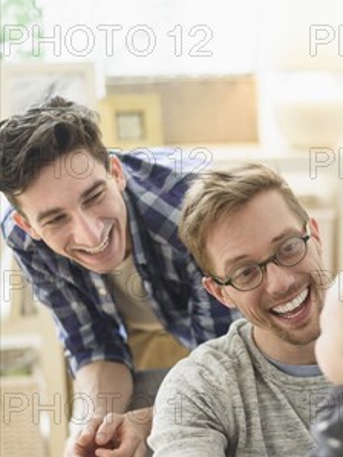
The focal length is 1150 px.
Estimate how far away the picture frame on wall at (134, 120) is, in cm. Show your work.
Endpoints: (99, 120), (162, 120)
Actual span ≈ 21.9 cm
Span in the image = 162 − 99 = 63 px
Distance from the camera = focal length × actual span / span in the image = 1150 × 21.9 / 63 = 399.8 cm
